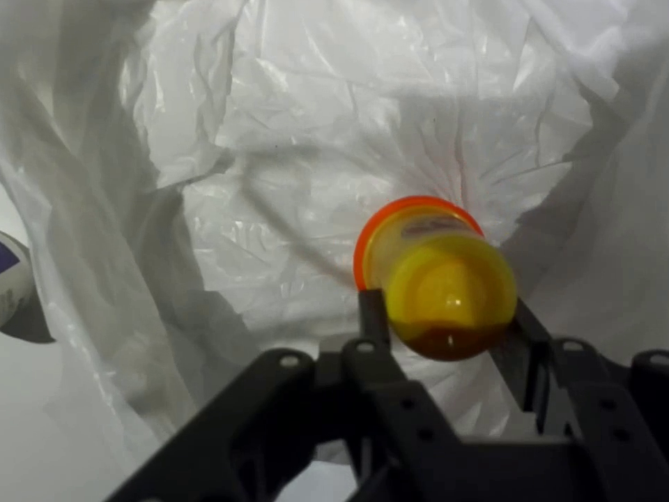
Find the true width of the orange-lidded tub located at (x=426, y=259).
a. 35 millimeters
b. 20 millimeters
a
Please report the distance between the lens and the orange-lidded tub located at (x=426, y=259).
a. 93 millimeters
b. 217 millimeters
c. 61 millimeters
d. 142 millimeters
d
